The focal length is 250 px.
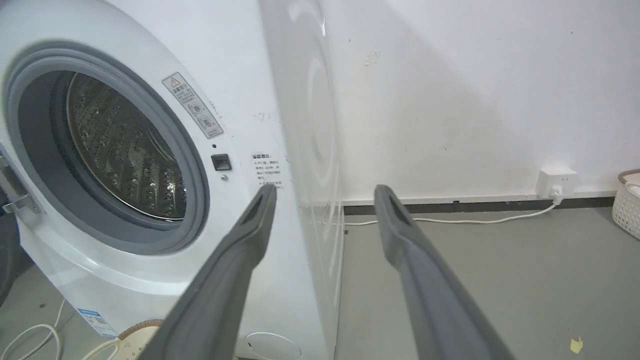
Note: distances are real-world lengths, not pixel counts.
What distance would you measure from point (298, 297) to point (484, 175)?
724mm

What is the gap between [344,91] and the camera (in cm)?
73.1

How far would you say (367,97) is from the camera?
730 millimetres

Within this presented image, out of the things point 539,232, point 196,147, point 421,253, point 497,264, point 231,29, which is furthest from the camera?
point 539,232

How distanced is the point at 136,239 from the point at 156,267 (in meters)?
0.062

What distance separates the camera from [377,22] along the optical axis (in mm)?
636

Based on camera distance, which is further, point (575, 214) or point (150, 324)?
point (575, 214)

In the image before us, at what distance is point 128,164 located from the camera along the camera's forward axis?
56.8cm

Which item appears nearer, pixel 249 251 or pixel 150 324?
pixel 249 251

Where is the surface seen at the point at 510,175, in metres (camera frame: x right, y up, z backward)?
(0.621, 0.009, -0.774)

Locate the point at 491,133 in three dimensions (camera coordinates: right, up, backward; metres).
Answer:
(0.522, 0.133, -0.723)

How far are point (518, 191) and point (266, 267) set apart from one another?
0.865 metres

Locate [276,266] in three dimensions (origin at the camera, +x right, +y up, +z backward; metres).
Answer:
(-0.060, -0.129, -0.357)

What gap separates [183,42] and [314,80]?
0.242m

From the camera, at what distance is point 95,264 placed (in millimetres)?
466

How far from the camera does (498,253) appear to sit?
0.692 meters

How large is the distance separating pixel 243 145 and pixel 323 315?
1.032ft

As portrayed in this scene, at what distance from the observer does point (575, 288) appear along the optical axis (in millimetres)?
561

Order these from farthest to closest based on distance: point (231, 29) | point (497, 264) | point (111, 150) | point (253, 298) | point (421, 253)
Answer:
point (497, 264) > point (111, 150) > point (253, 298) > point (231, 29) > point (421, 253)

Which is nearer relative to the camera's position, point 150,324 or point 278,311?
point 278,311

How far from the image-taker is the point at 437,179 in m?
0.814

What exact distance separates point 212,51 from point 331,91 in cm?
47.9

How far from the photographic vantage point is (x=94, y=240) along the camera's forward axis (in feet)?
1.447
